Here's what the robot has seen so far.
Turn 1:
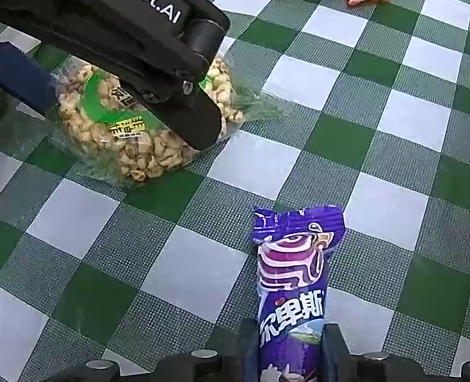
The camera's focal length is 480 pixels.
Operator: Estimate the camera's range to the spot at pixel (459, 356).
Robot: 15.5 cm.
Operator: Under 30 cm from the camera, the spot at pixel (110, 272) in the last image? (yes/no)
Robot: Yes.
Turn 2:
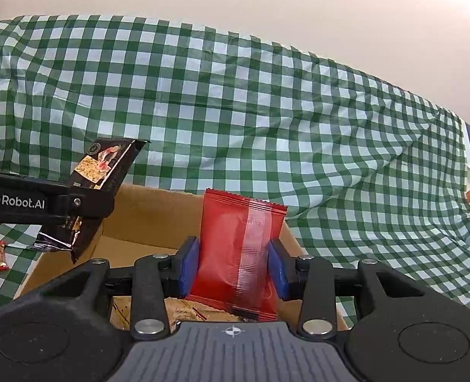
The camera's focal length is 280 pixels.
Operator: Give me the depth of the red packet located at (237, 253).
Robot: 14.4 cm.
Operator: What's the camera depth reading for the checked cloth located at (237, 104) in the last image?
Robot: 64.1 cm.
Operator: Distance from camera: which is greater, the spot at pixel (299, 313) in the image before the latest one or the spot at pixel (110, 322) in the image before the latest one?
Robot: The spot at pixel (110, 322) in the image before the latest one.
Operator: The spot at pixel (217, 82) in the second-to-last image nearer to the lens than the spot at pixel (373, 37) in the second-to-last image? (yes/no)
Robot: Yes.
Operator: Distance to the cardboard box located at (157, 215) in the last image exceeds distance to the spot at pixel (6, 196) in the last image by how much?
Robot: 33.7 cm.
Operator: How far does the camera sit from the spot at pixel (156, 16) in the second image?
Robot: 66.3 cm.
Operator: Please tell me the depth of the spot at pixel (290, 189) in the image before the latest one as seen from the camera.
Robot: 20.1 cm.
